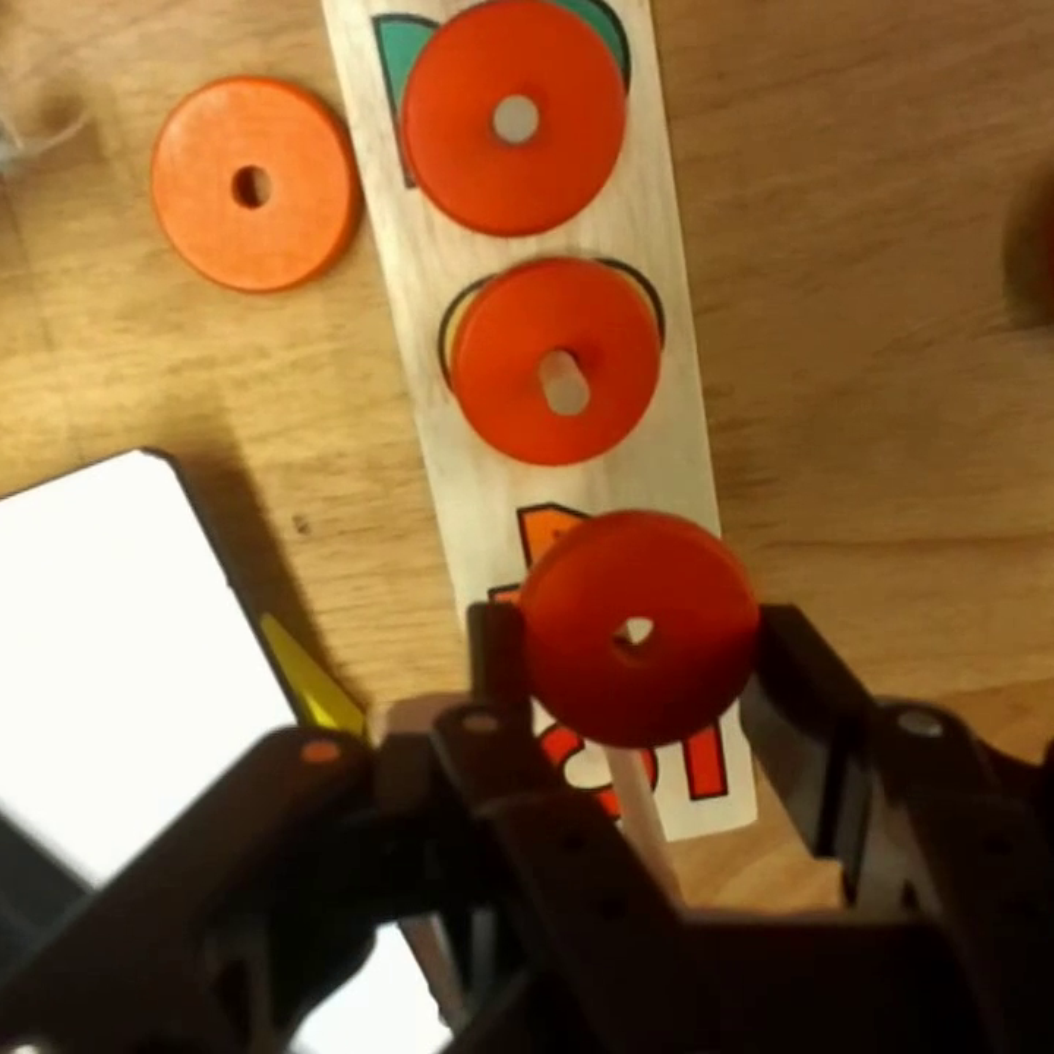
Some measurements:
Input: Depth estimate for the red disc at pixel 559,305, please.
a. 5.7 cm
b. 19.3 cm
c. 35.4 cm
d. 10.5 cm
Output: b.
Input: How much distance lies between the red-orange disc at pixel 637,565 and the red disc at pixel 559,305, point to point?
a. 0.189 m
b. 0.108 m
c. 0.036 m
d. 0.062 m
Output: d.
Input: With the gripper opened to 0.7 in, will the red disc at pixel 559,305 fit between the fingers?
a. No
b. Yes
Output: a.
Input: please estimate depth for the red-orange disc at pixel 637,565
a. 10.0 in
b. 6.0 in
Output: b.
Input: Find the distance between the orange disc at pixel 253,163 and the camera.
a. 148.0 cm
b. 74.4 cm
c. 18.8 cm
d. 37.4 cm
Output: c.
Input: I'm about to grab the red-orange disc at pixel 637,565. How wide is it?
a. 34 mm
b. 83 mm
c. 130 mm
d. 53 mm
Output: a.
